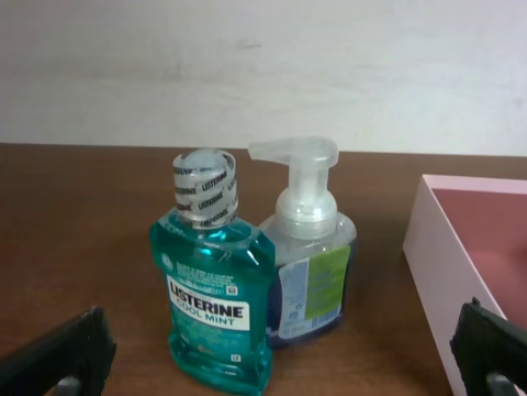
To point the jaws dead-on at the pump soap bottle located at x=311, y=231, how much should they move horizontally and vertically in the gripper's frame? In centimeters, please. right 1.7 centimeters, then down 4.8 centimeters
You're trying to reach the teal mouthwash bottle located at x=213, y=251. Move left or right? left
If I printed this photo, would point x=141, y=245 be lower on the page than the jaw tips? no
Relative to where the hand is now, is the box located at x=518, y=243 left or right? right
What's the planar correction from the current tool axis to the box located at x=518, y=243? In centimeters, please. right 25.3 centimeters, then down 14.1 centimeters
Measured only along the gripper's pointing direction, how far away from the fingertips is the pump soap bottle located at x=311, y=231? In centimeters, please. 12.7 centimeters
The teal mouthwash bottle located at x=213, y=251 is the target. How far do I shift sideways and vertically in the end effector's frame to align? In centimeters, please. left 3.7 centimeters, then down 3.4 centimeters
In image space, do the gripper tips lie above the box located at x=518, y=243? no
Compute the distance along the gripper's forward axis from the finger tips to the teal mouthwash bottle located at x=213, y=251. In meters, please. 0.084 meters
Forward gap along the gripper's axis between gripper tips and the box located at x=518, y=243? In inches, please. 10.0 inches
